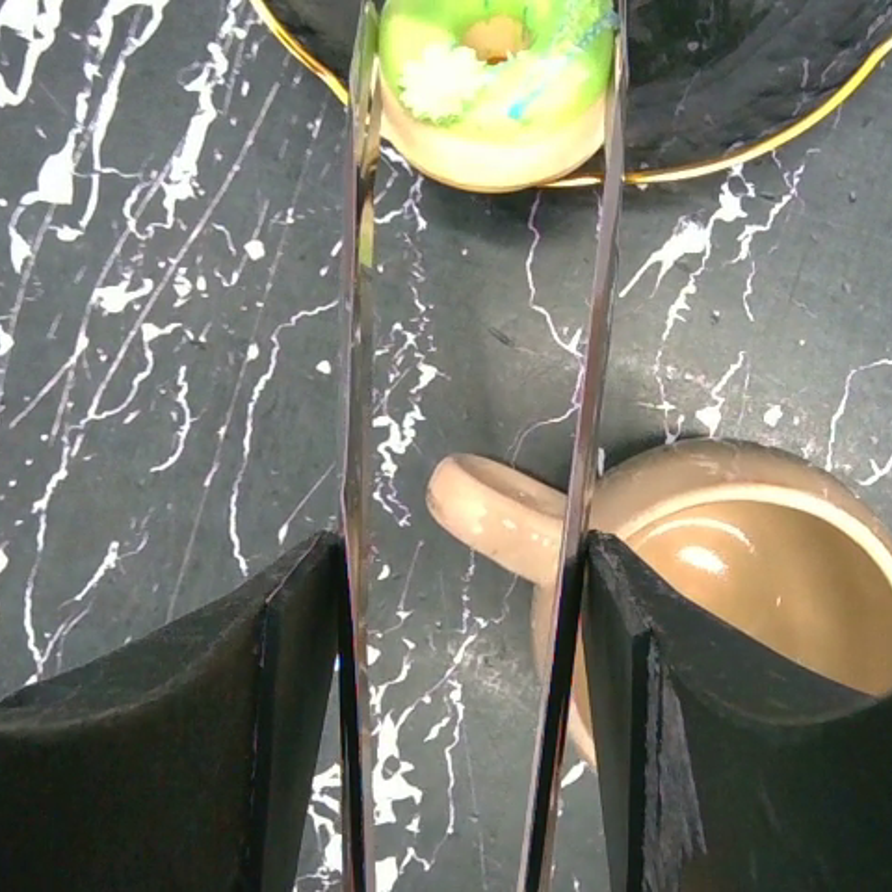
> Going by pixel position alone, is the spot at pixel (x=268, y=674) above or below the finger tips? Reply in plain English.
In the picture, the spot at pixel (x=268, y=674) is below the finger tips.
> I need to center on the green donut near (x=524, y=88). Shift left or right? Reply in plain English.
I'm going with right.
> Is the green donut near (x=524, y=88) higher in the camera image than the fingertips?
Yes.
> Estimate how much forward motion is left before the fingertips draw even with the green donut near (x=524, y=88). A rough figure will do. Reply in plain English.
8 centimetres more.
